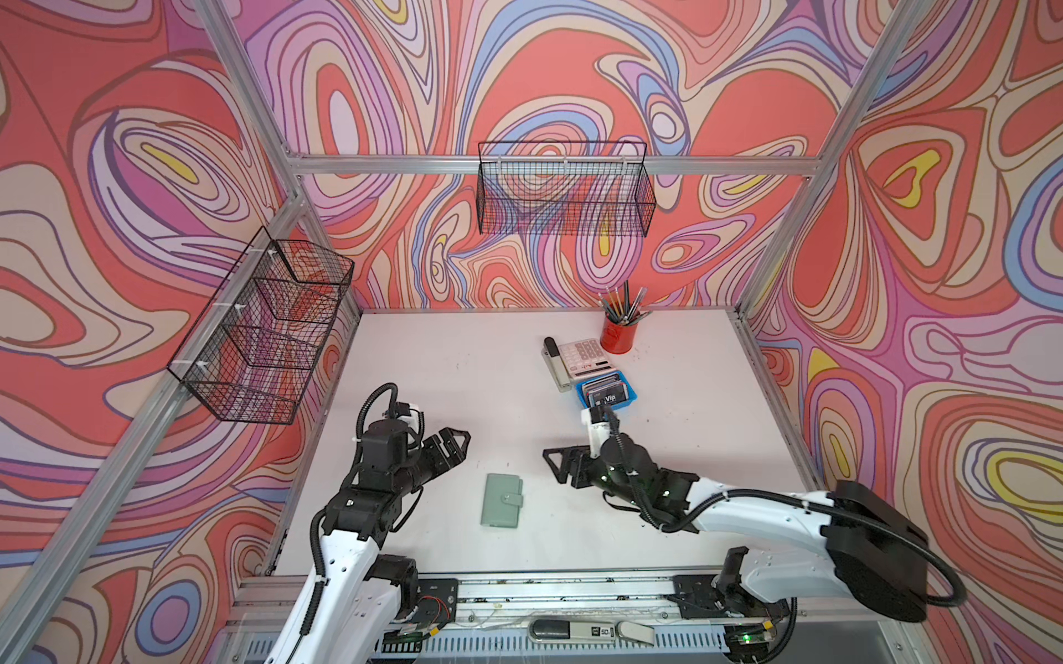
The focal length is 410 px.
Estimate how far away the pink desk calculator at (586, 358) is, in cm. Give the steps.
Edges: (565, 363), (607, 354)
True size ≈ 12.3 cm
Size in pixels = sqrt((607 - 565)^2 + (363 - 354)^2) = 43 px
Depth = focal length * true size / size in pixels = 410 * 12.3 / 43 = 117.3 cm
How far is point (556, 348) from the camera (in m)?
1.083
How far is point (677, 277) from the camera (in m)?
1.208
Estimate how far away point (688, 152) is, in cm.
93.8
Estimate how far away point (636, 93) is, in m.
0.852
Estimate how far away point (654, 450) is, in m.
0.959
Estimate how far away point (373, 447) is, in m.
0.574
